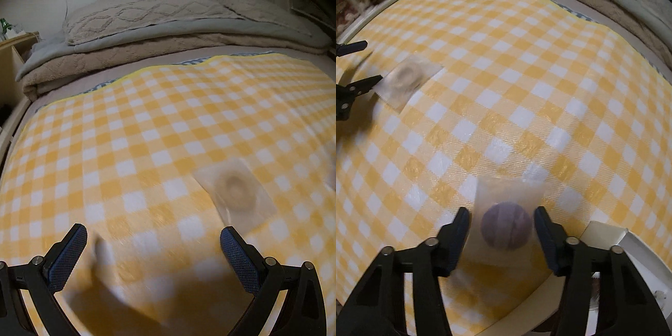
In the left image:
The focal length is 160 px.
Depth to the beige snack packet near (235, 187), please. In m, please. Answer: About 0.135 m.
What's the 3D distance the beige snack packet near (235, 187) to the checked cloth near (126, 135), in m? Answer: About 0.128 m.
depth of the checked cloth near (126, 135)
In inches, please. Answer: About 7.2 in.
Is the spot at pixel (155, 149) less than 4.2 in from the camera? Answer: No.
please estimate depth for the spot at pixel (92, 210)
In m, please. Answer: About 0.131 m.
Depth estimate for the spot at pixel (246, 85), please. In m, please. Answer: About 0.229 m.
